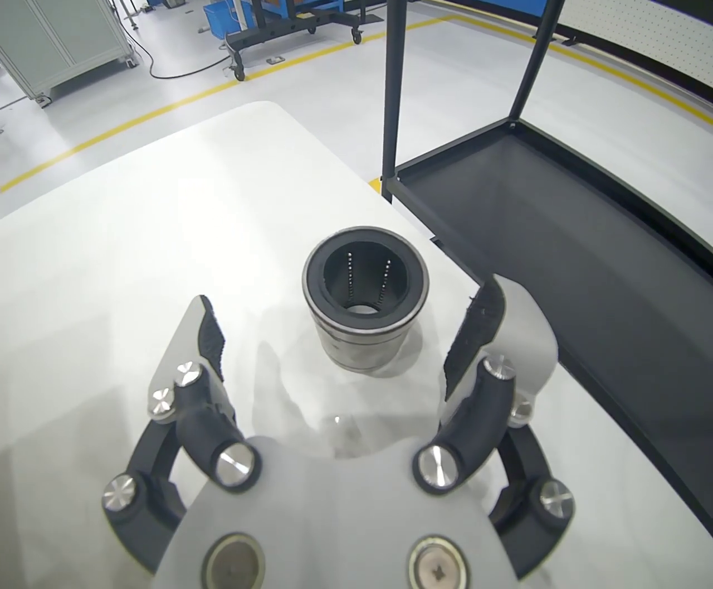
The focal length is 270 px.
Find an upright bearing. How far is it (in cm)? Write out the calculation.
Position in the image: (366, 325)
Edges: (312, 316), (428, 275)
Size in pixels = sqrt((428 - 312)**2 + (316 - 275)**2) = 123 px
Physical size ~ 4.5 cm
Depth = focal length * physical size / size in pixels = 270 * 4.5 / 123 = 9.9 cm
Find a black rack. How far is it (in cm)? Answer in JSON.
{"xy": [558, 213], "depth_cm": 45.3}
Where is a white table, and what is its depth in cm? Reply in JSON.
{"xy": [166, 222], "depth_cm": 22.1}
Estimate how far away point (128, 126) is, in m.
1.62
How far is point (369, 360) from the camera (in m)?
0.13
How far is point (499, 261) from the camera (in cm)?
41.2
